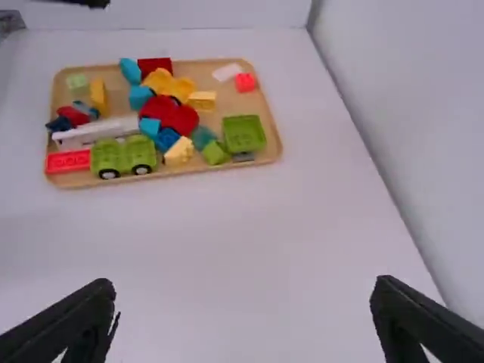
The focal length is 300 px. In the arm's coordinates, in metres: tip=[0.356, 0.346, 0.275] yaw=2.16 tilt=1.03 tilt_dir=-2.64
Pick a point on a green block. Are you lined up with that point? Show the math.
Green block: pixel (244, 135)
Where the gripper would land, going straight down: (210, 354)
Error right in the picture ≈ 0.037 m
Error up in the picture ≈ 0.309 m
Picture right, in the arm's axes = (cos(yaw), sin(yaw)) = (cos(2.16), sin(2.16)) = (-0.556, 0.831)
Picture up, in the arm's axes = (-sin(yaw), cos(yaw)) = (-0.831, -0.556)
Move = error right × picture right + error up × picture up = 0.037 × (-0.556, 0.831) + 0.309 × (-0.831, -0.556) = (-0.277, -0.141) m
Goal = tip + move = (0.356, 0.346) + (-0.277, -0.141) = (0.079, 0.205) m
Distance to move = √((-0.277)² + (-0.141)²) = 0.311 m
Lined up (within 0.02 m)? 0.311 ≥ 0.02, so no
